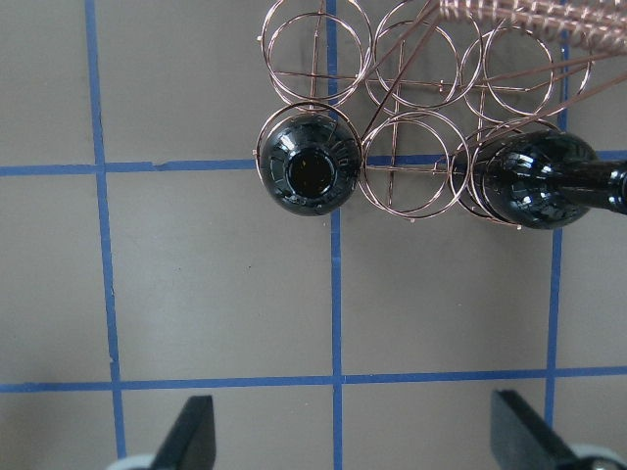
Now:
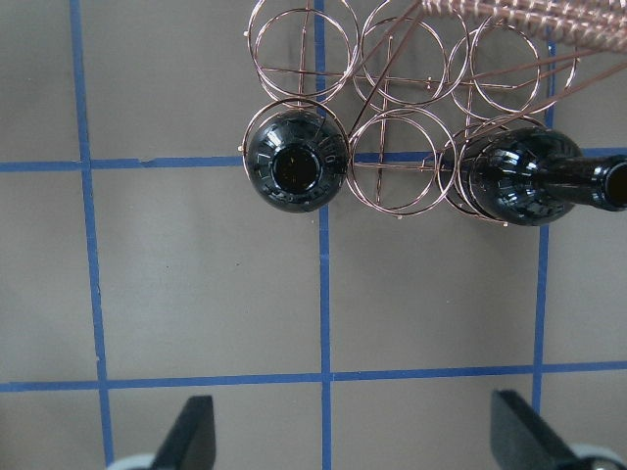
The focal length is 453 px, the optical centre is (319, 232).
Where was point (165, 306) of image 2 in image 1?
[177, 308]
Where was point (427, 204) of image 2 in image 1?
[440, 207]
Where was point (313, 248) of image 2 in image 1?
[325, 251]
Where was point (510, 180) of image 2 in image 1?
[525, 183]
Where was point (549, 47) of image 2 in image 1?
[562, 50]
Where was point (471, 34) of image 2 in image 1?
[484, 37]
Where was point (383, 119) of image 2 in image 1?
[395, 123]
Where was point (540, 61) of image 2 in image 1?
[554, 64]
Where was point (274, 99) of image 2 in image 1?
[287, 103]
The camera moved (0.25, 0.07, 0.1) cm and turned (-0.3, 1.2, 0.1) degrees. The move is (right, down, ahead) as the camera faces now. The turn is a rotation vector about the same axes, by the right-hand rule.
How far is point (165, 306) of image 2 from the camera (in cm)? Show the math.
Same point in image 1: (177, 308)
Lens distortion: small
Without the rotation = (177, 308) rotated by (0.3, -1.2, -0.1) degrees = (167, 306)
Shift in x = 167 - 165 = 2 px, too small to triangulate
Estimated depth ≈ 49.0 cm
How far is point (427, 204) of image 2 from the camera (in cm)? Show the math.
Same point in image 1: (440, 207)
Lens distortion: small
Without the rotation = (440, 207) rotated by (0.3, -1.2, -0.1) degrees = (430, 205)
Shift in x = 430 - 427 = 3 px, too small to triangulate
Estimated depth ≈ 48.2 cm
